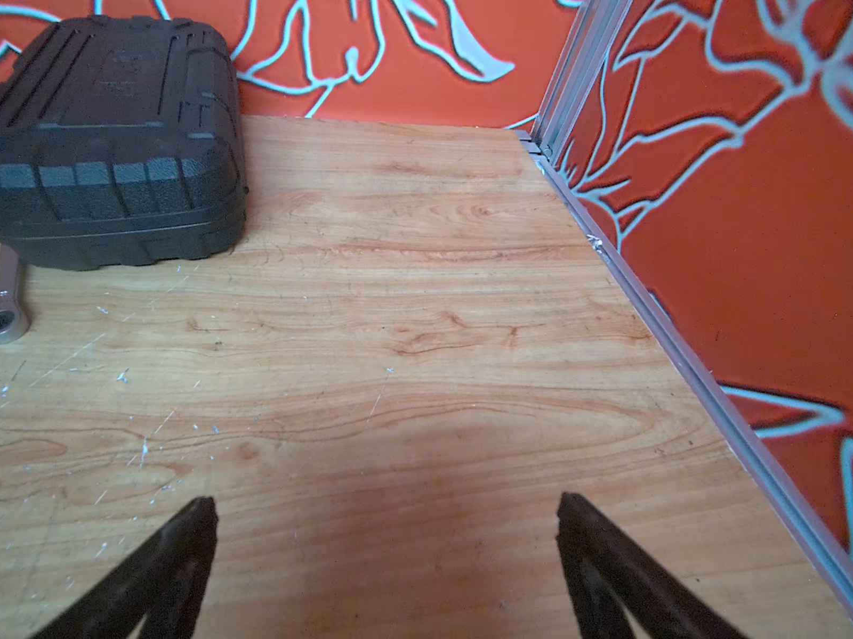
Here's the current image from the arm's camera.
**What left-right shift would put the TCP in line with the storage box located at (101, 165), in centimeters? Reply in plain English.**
To line the gripper up with the storage box located at (101, 165), it needs to move 15.1 centimeters to the left.

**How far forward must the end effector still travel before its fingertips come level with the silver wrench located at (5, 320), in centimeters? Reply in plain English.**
The along-axis distance from the fingertips to the silver wrench located at (5, 320) works out to 10.7 centimeters.

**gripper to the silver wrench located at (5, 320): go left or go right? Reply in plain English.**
Measured against the claw, the silver wrench located at (5, 320) lies left.

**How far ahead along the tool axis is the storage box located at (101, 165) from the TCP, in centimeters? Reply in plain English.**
Along the tool axis, the storage box located at (101, 165) sits beyond the tool tip by 13.5 centimeters.

